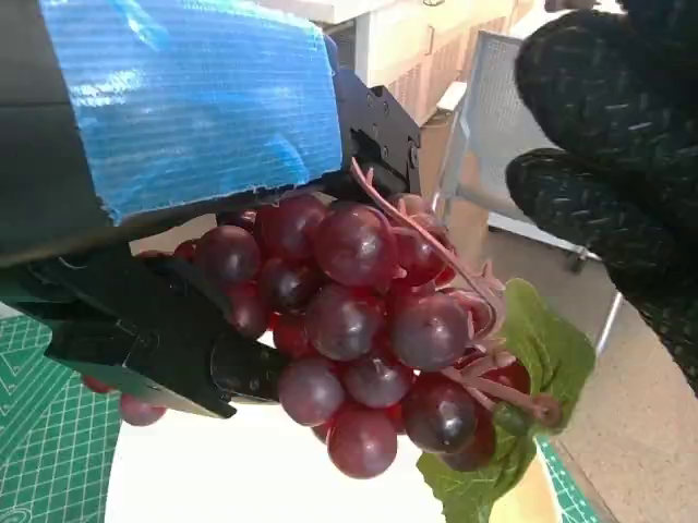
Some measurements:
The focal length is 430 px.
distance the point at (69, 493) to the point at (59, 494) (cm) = 0.6
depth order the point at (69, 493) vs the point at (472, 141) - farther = point at (472, 141)
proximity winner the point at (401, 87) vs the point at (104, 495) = point at (104, 495)
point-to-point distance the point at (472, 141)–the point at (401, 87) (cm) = 104.1
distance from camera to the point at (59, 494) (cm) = 26.6
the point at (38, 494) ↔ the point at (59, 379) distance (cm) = 9.0
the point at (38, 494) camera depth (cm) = 26.6
